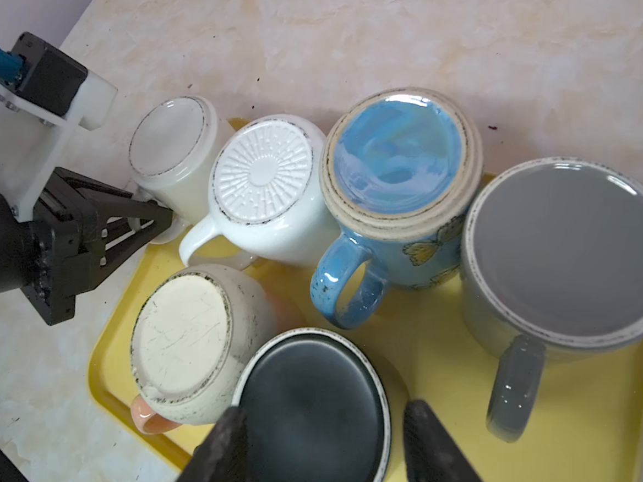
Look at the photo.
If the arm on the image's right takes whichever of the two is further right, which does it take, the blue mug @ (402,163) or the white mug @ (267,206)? the blue mug
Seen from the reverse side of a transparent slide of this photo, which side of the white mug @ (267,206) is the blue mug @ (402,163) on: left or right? left
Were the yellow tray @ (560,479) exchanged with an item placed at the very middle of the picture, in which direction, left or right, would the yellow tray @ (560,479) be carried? left
